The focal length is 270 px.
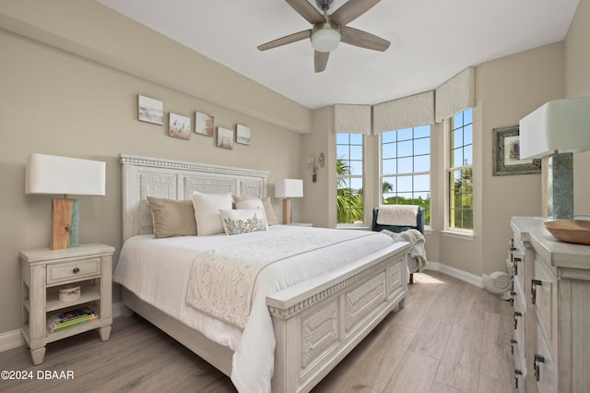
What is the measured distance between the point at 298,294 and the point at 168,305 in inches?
42.3

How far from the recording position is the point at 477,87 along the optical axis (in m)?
3.52

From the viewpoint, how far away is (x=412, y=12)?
248cm

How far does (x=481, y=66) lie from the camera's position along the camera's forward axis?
11.3ft

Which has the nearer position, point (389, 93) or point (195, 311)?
point (195, 311)

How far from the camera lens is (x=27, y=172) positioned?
1978mm

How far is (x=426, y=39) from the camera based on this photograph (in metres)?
2.91

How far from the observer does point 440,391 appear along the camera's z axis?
5.24 feet

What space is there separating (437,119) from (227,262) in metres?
4.02

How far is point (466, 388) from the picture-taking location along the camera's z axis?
1624 millimetres

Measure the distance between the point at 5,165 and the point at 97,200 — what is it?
66 centimetres

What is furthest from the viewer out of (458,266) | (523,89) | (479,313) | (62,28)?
(458,266)

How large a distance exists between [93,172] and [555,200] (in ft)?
9.81

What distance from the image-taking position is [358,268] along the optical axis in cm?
185

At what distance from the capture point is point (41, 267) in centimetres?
189

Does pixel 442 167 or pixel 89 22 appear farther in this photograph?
pixel 442 167

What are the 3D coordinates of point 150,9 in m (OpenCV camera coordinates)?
(-1.32, -1.71, 2.47)

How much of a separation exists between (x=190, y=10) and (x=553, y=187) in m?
2.99

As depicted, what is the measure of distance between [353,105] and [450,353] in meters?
4.01

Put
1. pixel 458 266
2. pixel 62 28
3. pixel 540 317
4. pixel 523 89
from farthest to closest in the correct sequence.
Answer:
pixel 458 266, pixel 523 89, pixel 62 28, pixel 540 317

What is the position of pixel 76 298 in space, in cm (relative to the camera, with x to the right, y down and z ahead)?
(-168, 79, 208)

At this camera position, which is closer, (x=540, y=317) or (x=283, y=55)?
(x=540, y=317)

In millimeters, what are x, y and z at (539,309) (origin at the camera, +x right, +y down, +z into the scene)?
(944, 436, 1043)
